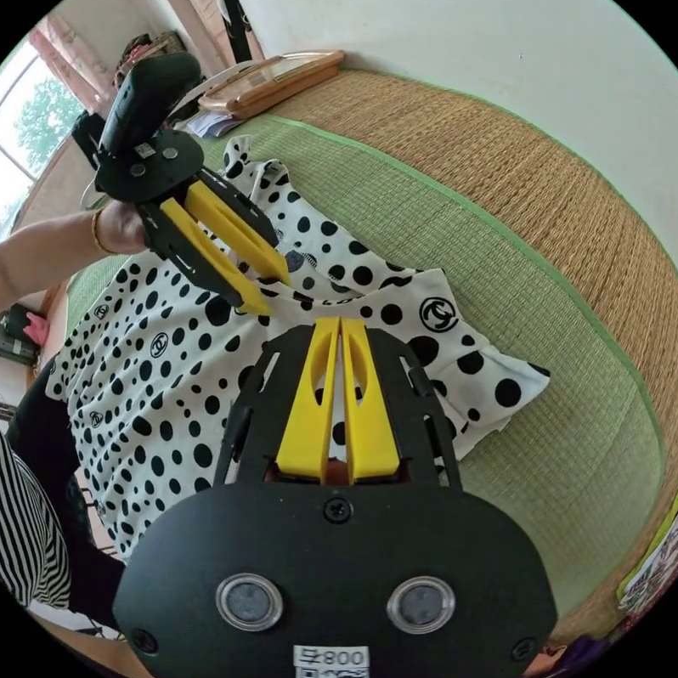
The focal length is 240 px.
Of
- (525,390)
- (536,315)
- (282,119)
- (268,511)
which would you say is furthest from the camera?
(282,119)

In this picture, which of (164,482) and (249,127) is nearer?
(164,482)

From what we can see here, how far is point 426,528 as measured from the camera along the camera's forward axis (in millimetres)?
42

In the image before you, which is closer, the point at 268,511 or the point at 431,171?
the point at 268,511

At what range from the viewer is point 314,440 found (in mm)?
67

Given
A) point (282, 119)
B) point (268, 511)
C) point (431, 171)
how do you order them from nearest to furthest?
point (268, 511)
point (431, 171)
point (282, 119)

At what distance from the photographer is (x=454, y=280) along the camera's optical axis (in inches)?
8.21

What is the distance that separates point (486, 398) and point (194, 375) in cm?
27.7

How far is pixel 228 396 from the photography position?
0.228 metres

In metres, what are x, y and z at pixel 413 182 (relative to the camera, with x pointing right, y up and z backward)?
(0.091, 0.190, -0.244)

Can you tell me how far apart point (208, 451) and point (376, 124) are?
1.673 feet

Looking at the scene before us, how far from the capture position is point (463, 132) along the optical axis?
247 mm

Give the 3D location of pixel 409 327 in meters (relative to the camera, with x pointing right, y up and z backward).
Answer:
(0.059, 0.009, -0.194)

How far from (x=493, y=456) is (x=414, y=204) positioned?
0.267 m

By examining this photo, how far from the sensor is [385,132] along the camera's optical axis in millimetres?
278

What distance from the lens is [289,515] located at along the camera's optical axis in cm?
4.5

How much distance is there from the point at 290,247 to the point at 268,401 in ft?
0.722

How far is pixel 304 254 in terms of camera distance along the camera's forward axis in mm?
247

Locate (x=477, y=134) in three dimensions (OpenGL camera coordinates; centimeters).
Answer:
(21.1, 30.5, -24.1)

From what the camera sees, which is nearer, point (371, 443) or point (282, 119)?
point (371, 443)

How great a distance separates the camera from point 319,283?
23.6 centimetres

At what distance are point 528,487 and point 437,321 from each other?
0.175 m

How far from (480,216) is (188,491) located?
44.9 cm
